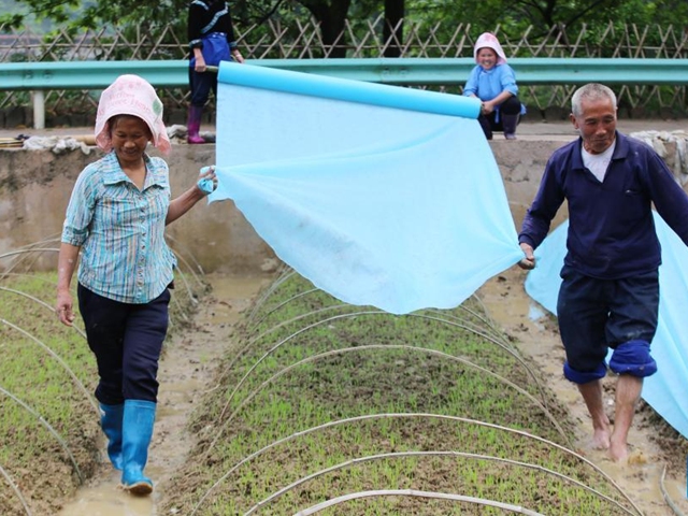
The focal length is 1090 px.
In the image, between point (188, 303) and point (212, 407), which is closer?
point (212, 407)

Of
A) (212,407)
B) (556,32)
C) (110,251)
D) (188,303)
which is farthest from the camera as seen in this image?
(556,32)

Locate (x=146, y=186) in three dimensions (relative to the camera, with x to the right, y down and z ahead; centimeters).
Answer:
(-84, -31, 464)

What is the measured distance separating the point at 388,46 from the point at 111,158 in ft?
26.7

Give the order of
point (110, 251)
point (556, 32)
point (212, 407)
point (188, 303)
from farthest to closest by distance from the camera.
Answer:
point (556, 32) → point (188, 303) → point (212, 407) → point (110, 251)

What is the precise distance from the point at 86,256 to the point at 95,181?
0.34 metres

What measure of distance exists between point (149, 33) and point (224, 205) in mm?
3811

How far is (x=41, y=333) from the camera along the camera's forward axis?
6865 millimetres

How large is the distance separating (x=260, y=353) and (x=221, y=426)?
43.8 inches

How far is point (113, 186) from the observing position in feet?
15.0

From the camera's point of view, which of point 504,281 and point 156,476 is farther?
point 504,281

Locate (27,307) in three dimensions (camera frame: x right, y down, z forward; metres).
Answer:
(-2.20, 0.35, 7.50)

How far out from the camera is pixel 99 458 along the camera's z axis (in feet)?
17.5

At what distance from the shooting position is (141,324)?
15.4 feet

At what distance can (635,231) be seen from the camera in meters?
4.90

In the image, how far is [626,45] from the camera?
12.5 meters

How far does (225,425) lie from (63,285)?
3.27ft

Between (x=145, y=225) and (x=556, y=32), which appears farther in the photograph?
(x=556, y=32)

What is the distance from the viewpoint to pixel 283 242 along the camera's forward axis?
201 inches

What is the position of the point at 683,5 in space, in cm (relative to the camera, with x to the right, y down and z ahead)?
(415, -309, 1335)

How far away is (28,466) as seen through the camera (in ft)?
15.9

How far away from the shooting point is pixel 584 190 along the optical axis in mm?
4945

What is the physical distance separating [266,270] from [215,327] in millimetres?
1402
